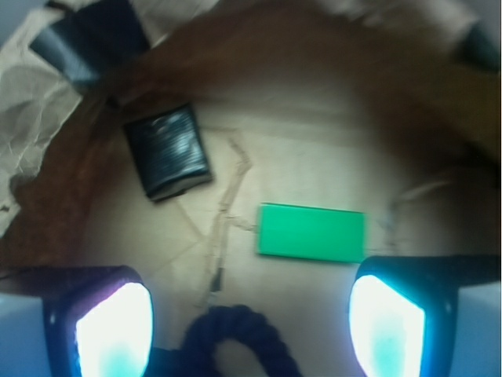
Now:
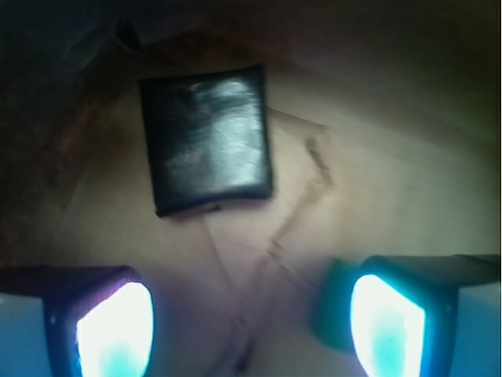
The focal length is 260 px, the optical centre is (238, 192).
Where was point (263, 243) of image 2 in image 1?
[215, 205]
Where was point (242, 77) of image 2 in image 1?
[180, 111]
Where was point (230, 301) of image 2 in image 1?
[203, 246]
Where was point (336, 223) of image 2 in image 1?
[257, 184]
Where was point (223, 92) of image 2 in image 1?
[171, 121]
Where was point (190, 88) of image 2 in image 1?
[153, 123]
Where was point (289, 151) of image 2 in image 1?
[220, 148]
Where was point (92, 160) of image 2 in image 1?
[100, 180]
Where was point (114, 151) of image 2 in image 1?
[113, 172]
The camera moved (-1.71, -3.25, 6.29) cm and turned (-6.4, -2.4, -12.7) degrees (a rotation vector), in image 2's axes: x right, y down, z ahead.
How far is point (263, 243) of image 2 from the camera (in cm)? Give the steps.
In image 1: (215, 205)
Lens distortion: small
Corrected for the turn = (215, 205) rotated by (6.4, 2.4, 12.7) degrees = (227, 172)
Parallax in y = 172 - 243 = -71 px
Pixels from centre = 172 - 192 = -20 px
Depth = (focal length * move down - pixels from centre * move ahead) / parallax = (260 * (-3.25) - (-20) * 6.29) / (-71) = (-845 - (-125.8)) / (-71) = -719.2 / (-71) = 10.1 cm
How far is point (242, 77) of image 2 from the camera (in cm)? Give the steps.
In image 1: (180, 111)
Lens distortion: small
Corrected for the turn = (180, 111) rotated by (6.4, 2.4, 12.7) degrees = (212, 69)
Parallax in x = 212 - 242 = -30 px
Pixels from centre = 212 - 238 = -26 px
Depth = (focal length * move right - pixels from centre * move ahead) / parallax = (260 * (-1.71) - (-26) * 6.29) / (-30) = (-444.6 - (-163.54)) / (-30) = -281.06 / (-30) = 9.4 cm
